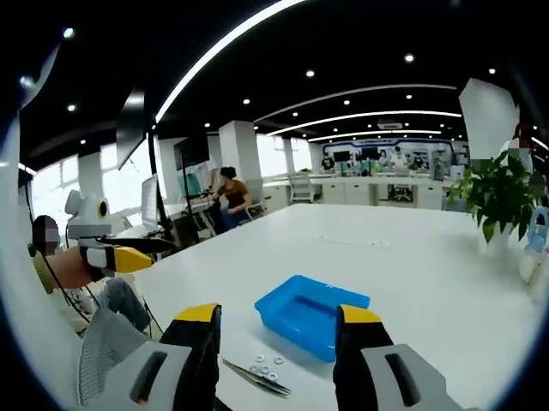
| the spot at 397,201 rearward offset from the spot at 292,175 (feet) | 2.0 |
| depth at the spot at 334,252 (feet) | 1.8 |
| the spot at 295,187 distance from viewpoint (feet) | 9.8 |
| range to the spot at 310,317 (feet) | 1.0 |
